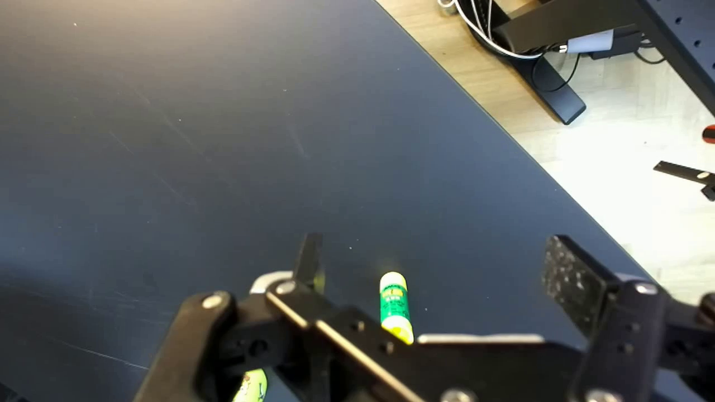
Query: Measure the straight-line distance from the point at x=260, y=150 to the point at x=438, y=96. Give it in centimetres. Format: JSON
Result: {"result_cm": 20.1}
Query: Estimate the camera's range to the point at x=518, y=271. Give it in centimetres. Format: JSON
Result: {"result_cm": 48.0}
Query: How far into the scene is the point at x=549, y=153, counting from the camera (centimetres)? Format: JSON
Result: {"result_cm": 116.2}
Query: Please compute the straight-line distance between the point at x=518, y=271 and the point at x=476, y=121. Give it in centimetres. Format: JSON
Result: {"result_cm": 18.3}
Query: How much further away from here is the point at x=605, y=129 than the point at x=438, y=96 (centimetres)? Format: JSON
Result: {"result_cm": 70.9}
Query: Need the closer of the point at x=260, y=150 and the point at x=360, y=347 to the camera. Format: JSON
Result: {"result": "point at x=360, y=347"}
